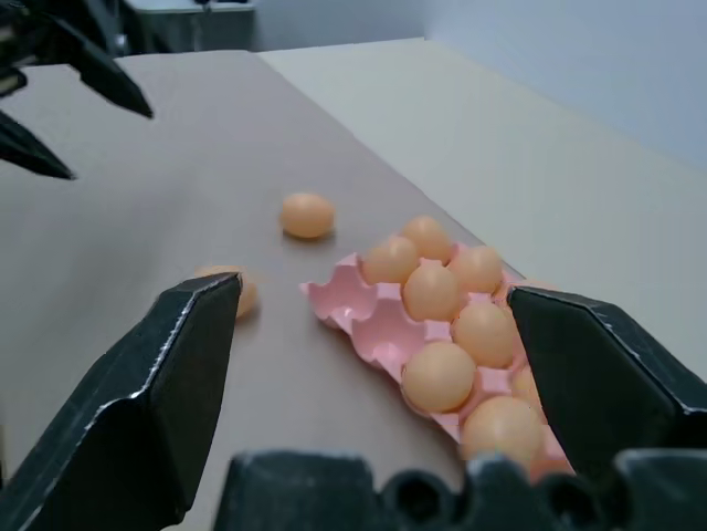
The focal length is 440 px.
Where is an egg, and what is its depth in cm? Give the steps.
Location: (438, 375)
Edge pixels: (412, 404), (464, 352)
Size in the image = sqrt((464 - 412)^2 + (404 - 352)^2) = 74 px
Actual size ≈ 4.2 cm
Distance = focal length * actual size / size in the image = 440 * 4.2 / 74 = 25.0 cm
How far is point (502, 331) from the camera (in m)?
0.27
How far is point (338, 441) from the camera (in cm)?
25.9
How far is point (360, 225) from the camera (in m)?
0.41
